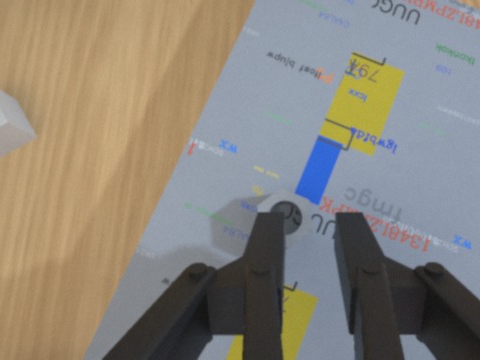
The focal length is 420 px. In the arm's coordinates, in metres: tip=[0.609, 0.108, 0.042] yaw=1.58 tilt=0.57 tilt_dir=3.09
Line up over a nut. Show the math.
Nut: at (290, 201)
Where the gripper would land: (306, 234)
Gap right in the picture ≈ -0.006 m
Gap up in the picture ≈ 0.012 m
Picture right, in the arm's axes = (cos(yaw), sin(yaw)) = (cos(1.58), sin(1.58)) = (-0.009, 1.000)
Picture up, in the arm's axes = (-sin(yaw), cos(yaw)) = (-1.000, -0.009)
Move = gap right * picture right + gap up * picture up = -0.006 * (-0.009, 1.000) + 0.012 * (-1.000, -0.009) = (-0.012, -0.006) m
Goal = tip + move = (0.609, 0.108) + (-0.012, -0.006) = (0.597, 0.102) m
Distance to move = sqrt((-0.012)^2 + (-0.006)^2) = 0.013 m
Lined up before moving (within 0.02 m)? 0.013 < 0.02, so yes
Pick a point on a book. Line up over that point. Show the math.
Book: at (354, 138)
Where the gripper would land: (306, 234)
Gap right in the picture ≈ 0.020 m
Gap up in the picture ≈ 0.039 m
Picture right, in the arm's axes = (cos(yaw), sin(yaw)) = (cos(1.58), sin(1.58)) = (-0.009, 1.000)
Picture up, in the arm's axes = (-sin(yaw), cos(yaw)) = (-1.000, -0.009)
Move = gap right * picture right + gap up * picture up = 0.020 * (-0.009, 1.000) + 0.039 * (-1.000, -0.009) = (-0.039, 0.020) m
Goal = tip + move = (0.609, 0.108) + (-0.039, 0.020) = (0.570, 0.128) m
Distance to move = sqrt((-0.039)^2 + 0.020^2) = 0.044 m
Lined up before moving (within 0.02 m)? 0.044 >= 0.02, so no
